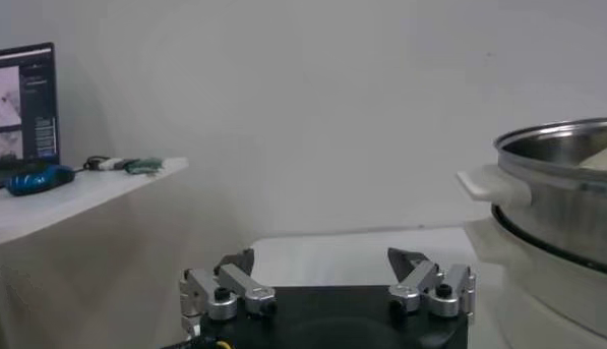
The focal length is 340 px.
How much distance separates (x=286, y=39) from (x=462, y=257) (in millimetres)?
508

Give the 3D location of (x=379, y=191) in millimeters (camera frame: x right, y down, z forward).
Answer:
(157, 36, 688)

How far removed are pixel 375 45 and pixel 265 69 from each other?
21.7 centimetres

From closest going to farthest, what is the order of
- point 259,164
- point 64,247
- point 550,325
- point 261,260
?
point 550,325 → point 261,260 → point 259,164 → point 64,247

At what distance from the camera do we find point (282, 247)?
0.680 m

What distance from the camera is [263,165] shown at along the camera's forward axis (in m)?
0.716

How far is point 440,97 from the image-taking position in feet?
2.049

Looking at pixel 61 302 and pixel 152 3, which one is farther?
pixel 61 302

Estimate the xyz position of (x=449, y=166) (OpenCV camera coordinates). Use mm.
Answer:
(287, -16, 652)

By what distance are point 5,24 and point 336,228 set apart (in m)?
0.859

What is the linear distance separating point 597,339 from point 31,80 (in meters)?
0.935

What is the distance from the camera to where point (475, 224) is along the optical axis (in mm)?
359

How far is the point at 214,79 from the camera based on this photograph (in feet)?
2.267

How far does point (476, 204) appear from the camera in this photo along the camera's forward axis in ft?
2.169

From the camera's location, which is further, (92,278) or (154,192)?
(92,278)

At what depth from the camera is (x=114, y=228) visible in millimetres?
818

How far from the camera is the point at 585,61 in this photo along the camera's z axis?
57.0 cm

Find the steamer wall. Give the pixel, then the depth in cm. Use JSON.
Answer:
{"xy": [575, 168], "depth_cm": 23.2}
